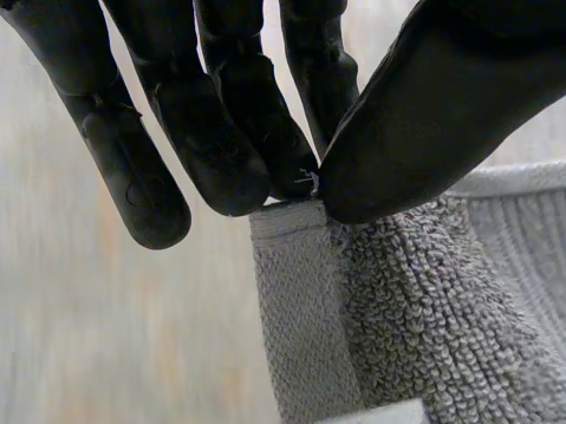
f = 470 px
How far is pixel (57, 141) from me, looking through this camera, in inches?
20.8
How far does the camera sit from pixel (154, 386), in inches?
17.1
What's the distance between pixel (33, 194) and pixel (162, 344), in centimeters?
21.7
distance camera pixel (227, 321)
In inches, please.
18.2
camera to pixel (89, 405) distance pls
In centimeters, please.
42.5
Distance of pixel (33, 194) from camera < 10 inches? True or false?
false
